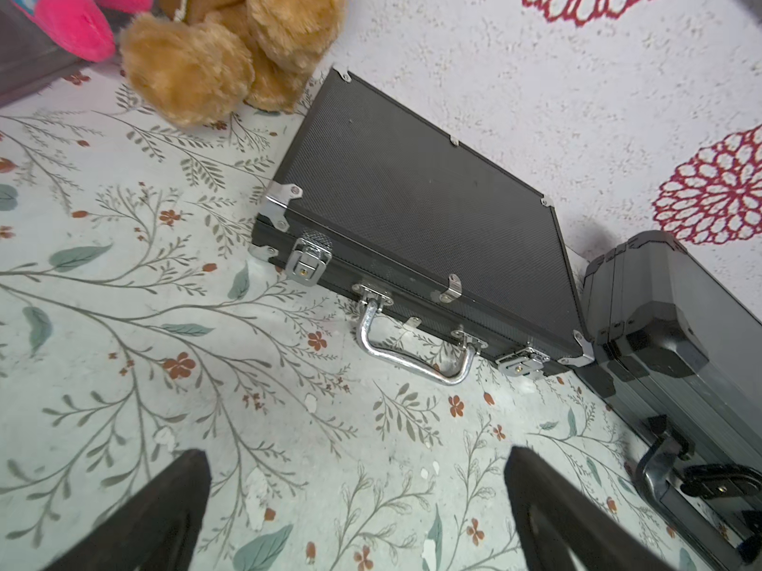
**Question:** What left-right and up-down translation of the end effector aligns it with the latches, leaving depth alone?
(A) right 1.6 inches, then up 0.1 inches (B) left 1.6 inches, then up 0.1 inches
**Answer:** B

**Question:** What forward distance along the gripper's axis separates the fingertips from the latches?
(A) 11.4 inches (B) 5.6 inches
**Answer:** B

